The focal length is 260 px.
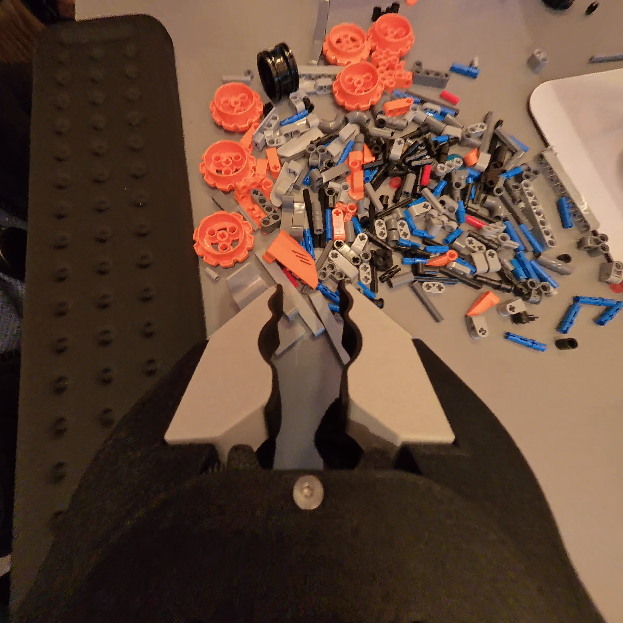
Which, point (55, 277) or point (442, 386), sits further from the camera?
point (55, 277)

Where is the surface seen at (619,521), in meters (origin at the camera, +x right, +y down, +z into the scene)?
(0.176, 0.120, 0.149)

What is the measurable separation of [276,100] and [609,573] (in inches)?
14.75

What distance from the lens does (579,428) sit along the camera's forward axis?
16.1cm

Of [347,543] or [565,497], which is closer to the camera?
[347,543]

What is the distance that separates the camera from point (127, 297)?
0.154 m

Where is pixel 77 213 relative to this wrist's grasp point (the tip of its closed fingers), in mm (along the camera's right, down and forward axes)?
(-149, -47, 13)

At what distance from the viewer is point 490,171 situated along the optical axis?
0.196 meters

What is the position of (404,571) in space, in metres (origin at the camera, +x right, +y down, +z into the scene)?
(0.014, 0.040, 0.041)

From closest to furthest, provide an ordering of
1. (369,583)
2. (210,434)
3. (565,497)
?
(369,583) < (210,434) < (565,497)

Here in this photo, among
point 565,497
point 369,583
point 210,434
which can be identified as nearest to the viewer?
point 369,583

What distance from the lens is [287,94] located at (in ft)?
0.692

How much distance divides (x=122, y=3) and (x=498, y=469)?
41.9 cm

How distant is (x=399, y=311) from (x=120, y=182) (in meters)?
0.203

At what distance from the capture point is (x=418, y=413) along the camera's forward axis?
0.223 feet

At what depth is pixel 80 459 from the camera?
0.133 m

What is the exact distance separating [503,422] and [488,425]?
5.00 inches

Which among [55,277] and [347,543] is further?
[55,277]

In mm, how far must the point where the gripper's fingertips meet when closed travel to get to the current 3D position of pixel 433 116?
177

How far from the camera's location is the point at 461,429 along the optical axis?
0.212 ft

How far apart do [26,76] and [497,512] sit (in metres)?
0.492

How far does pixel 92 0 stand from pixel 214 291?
30.4 centimetres

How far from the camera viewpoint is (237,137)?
20.7cm

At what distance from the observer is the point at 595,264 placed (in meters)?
0.188

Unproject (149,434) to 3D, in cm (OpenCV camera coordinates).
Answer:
(-3.9, 2.9, 6.3)

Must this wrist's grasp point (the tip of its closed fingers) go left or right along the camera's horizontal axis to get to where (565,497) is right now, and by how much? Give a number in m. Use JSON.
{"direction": "right", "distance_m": 0.147}

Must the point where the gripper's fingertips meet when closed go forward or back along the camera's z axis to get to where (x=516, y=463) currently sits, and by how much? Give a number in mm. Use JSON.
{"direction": "back", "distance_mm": 94}
